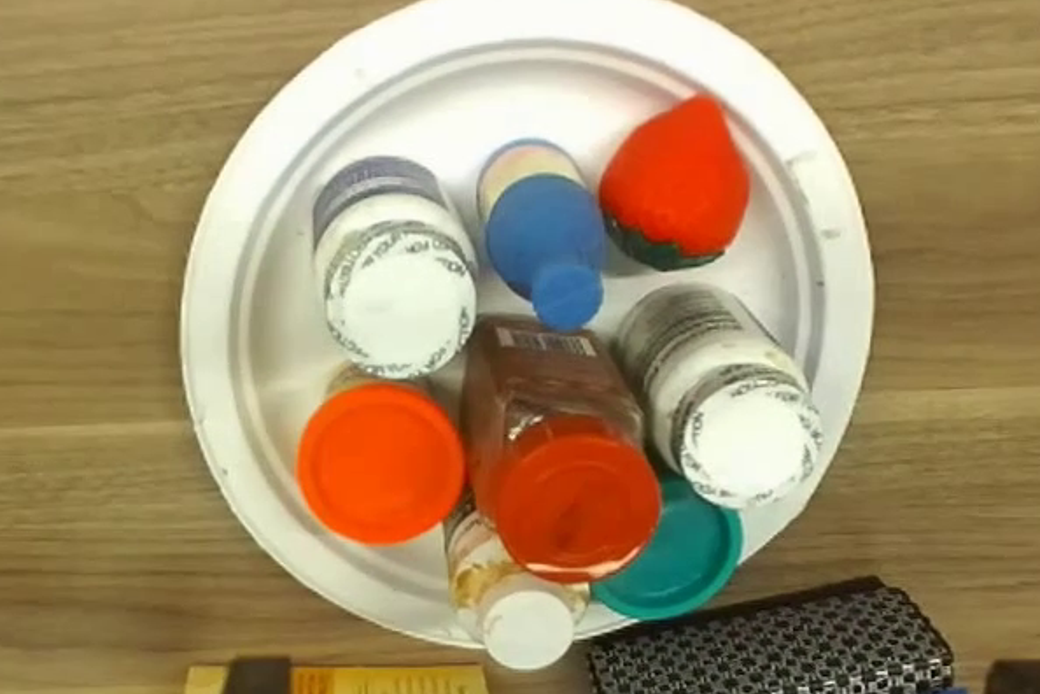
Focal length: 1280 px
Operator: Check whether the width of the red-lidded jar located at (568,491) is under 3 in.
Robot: yes
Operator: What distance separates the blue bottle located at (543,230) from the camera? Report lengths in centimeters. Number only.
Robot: 34.8
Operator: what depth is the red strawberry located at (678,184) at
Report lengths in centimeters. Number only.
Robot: 35.1
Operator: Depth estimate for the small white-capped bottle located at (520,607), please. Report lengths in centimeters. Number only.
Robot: 37.1
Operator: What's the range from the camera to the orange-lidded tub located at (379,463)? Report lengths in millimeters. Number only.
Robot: 388
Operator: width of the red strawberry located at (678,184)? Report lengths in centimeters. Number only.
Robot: 4.1
